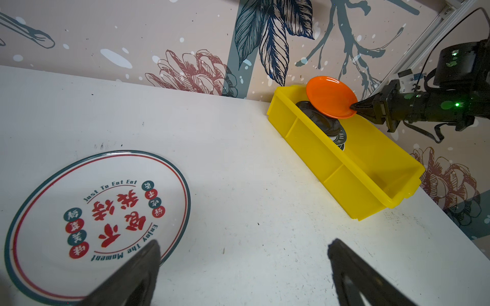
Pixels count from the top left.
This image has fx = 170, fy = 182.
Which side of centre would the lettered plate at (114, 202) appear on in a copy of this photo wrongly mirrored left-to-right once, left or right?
right
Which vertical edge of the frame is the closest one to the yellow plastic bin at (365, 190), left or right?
right
